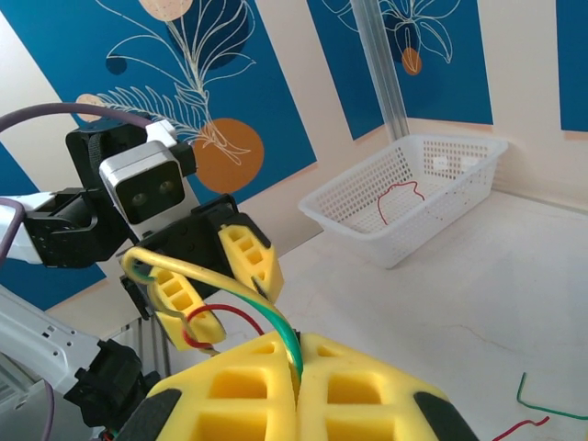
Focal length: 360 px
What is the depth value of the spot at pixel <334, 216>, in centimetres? 79.1 centimetres.
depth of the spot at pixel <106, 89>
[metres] 0.660 metres.
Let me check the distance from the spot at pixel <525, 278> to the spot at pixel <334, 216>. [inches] 15.0 inches.
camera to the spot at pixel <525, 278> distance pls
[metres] 0.507 metres.
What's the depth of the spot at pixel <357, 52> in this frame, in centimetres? 82.6 centimetres.
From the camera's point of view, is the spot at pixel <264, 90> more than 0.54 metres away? Yes.
